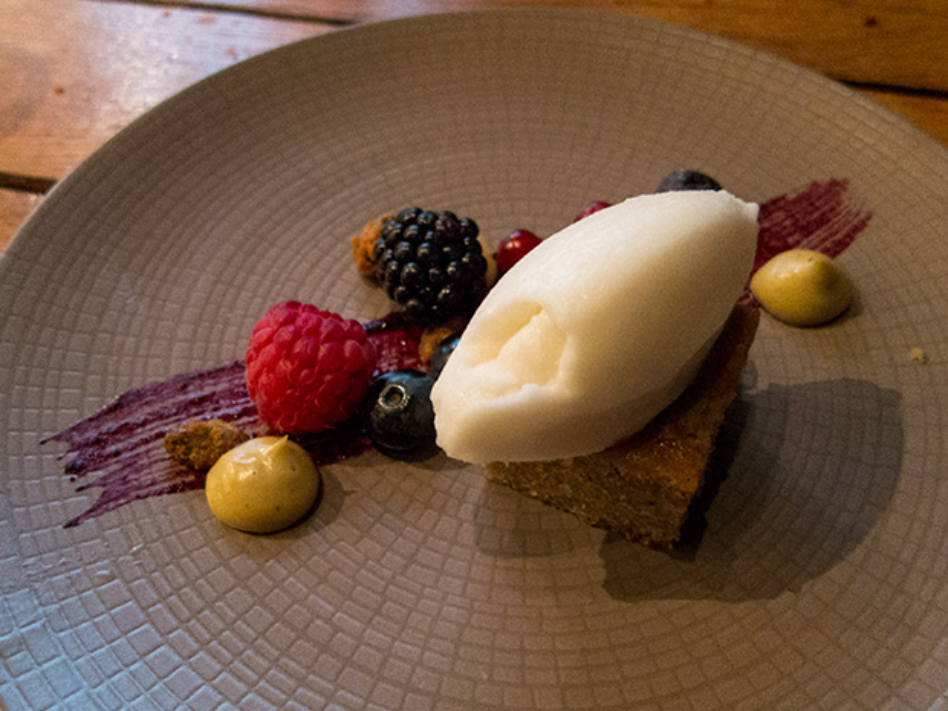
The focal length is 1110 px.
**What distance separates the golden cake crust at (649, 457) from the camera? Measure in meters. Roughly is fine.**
0.18

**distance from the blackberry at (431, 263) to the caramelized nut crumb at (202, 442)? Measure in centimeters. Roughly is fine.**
5

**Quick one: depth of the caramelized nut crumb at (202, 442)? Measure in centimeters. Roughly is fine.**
20

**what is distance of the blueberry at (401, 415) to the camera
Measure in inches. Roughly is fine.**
8

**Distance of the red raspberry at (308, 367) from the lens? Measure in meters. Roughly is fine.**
0.19

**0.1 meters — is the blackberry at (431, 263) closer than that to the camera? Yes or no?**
No.

